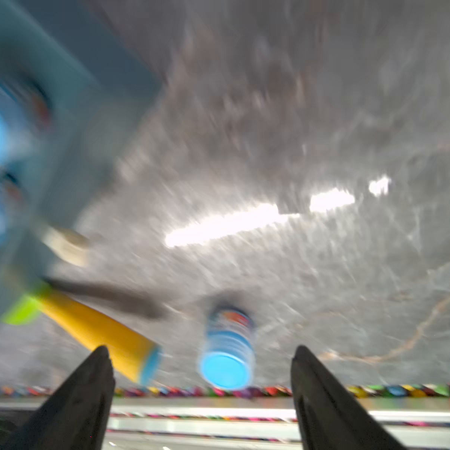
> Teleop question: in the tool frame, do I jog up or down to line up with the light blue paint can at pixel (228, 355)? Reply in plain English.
Move the gripper down.
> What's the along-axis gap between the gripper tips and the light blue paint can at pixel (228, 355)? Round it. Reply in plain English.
I'd say 4 centimeters.
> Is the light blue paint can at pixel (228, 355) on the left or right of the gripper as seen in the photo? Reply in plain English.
Going by the photo, right.
